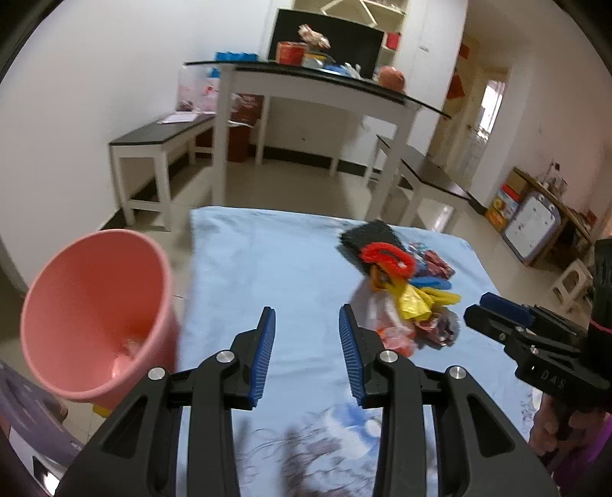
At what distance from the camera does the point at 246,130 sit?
5.142ft

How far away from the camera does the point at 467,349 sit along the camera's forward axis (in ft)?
0.811

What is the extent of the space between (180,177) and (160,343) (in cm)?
154.8

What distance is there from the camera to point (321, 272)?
1.018ft

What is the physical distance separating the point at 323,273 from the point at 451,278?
23.7cm

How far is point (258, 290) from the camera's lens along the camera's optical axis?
0.265 metres

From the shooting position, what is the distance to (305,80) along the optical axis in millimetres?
567

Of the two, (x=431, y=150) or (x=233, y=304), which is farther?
(x=431, y=150)

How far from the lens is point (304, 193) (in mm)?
1529

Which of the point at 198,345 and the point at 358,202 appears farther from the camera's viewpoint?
the point at 358,202

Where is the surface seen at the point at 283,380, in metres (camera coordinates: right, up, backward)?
(-0.022, -0.119, -0.194)

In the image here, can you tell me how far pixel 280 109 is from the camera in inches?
63.11

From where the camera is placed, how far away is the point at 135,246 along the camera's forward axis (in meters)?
0.239

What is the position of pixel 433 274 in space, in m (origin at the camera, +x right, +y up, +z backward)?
(0.195, -0.034, -0.324)

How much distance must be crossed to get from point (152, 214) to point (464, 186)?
337.3 centimetres

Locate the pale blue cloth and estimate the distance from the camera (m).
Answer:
(275, 267), 0.298 m

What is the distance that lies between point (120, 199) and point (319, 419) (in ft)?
4.008

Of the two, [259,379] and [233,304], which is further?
[233,304]

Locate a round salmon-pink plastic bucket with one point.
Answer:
[95,306]
